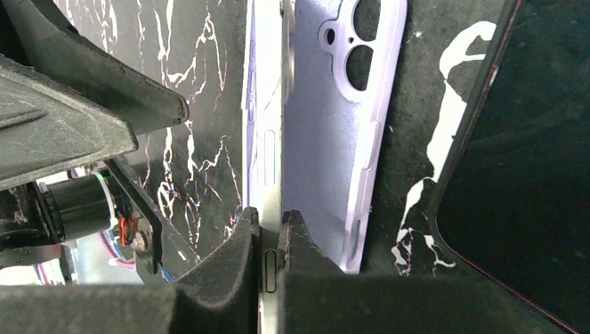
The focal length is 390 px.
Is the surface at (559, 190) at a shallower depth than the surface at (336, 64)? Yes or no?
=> yes
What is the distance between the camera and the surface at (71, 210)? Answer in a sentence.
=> The distance from the camera to the surface at (71, 210) is 0.369 m.
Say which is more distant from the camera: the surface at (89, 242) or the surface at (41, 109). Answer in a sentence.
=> Measured from the camera, the farther of the surface at (89, 242) and the surface at (41, 109) is the surface at (89, 242).
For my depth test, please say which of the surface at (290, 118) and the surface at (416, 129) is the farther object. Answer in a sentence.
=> Of the surface at (290, 118) and the surface at (416, 129), the one with the larger depth is the surface at (290, 118).
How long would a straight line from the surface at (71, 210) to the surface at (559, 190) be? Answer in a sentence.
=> distance from the surface at (71, 210) to the surface at (559, 190) is roughly 0.394 m
